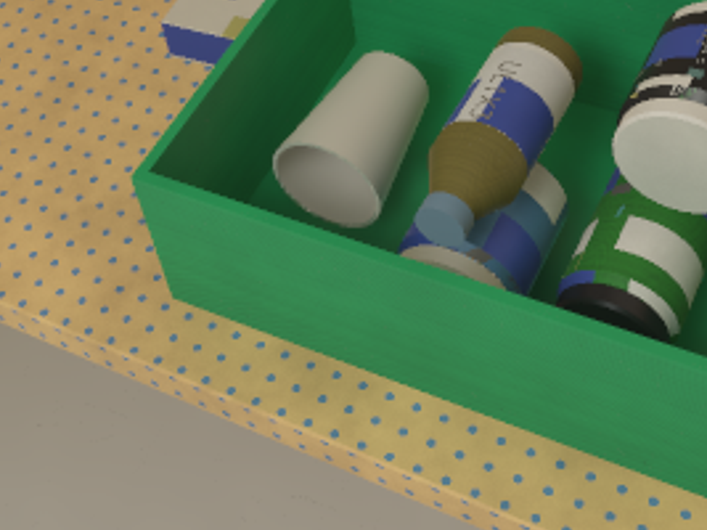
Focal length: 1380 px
Say the depth of the cup at column 356, row 133. Report lengths in m. Use a full sentence.
From the viewpoint of this photo, the cup at column 356, row 133 is 0.865 m away.
Is the distance from the camera to the jar at column 705, row 107 smaller than the distance from the camera to the spot at pixel column 374, row 205? (Y/N)
Y
is the bottle at column 499, row 131 nearer to camera compared to the spot at pixel column 435, row 123
(Y/N)
Y
Estimate, in the real 3D scene, the distance from the jar at column 705, row 107 to the spot at pixel column 692, row 359. Report lengths in m. Use a full sentence.
Taking depth into account, the jar at column 705, row 107 and the spot at pixel column 692, row 359 are 0.141 m apart.
